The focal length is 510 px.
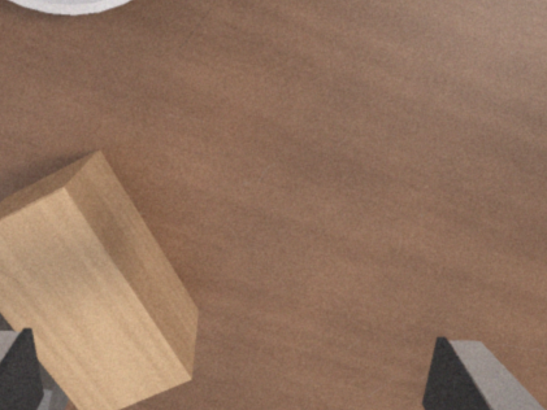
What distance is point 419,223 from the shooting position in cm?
23.8

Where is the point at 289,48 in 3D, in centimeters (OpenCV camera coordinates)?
(0.6, -6.2, 20.7)

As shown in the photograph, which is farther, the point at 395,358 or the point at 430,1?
the point at 395,358

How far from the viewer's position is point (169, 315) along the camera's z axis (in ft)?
0.67

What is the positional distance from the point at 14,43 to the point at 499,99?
7.74 inches

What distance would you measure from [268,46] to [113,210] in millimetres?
89

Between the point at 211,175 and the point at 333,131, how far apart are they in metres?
0.06

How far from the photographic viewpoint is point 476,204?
9.34 inches

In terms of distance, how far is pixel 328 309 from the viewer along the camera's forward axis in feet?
0.82

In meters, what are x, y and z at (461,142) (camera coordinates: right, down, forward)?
(0.080, -0.026, 0.227)

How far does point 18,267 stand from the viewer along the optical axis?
0.565 feet

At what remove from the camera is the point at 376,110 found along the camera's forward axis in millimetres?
219

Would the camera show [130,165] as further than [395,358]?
No

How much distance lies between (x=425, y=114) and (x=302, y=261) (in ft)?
0.27

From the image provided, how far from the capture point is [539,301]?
0.26 m

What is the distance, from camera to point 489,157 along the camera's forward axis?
0.755 feet

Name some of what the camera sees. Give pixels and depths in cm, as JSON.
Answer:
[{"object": "block", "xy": [86, 287], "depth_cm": 17.7}]
